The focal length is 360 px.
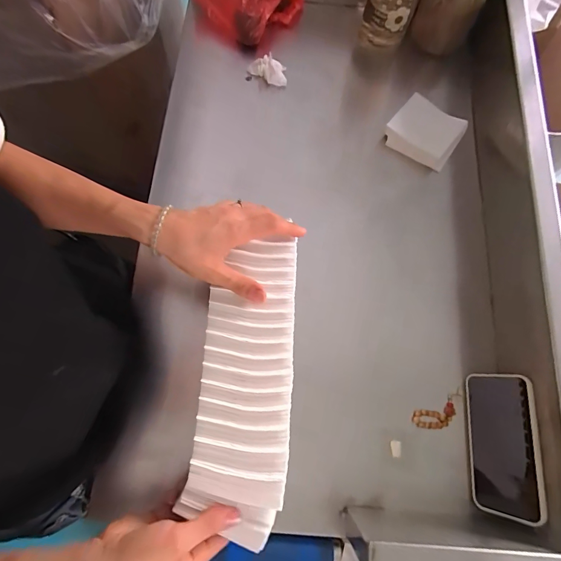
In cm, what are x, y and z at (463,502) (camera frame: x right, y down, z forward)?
(21.6, 26.3, 42.3)

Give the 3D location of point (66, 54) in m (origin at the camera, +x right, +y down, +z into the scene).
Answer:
(-0.491, -0.517, 0.820)

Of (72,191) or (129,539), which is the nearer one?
(129,539)

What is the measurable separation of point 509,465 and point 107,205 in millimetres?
732

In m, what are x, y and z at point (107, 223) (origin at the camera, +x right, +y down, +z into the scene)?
(-0.176, -0.057, 0.364)

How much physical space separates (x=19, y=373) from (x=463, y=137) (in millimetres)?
613

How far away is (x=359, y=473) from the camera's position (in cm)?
44.9

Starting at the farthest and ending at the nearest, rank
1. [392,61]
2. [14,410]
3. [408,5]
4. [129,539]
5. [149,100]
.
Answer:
[149,100]
[392,61]
[408,5]
[129,539]
[14,410]

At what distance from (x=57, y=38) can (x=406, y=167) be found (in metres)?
0.81

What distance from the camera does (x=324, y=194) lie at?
1.953 ft

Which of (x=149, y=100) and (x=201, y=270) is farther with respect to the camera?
(x=149, y=100)

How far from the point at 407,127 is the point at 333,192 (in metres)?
0.14

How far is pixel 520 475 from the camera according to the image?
0.60 metres

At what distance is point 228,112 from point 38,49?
1.824ft

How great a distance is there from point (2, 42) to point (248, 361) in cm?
93.4

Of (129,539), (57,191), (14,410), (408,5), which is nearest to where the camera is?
(14,410)

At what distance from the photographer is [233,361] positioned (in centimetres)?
37.9

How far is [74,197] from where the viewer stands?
1.167ft

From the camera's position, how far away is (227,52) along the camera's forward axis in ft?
2.03

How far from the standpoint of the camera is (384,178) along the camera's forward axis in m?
0.57

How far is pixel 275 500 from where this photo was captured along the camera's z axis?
1.150ft

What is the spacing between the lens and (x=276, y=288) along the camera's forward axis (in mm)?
403
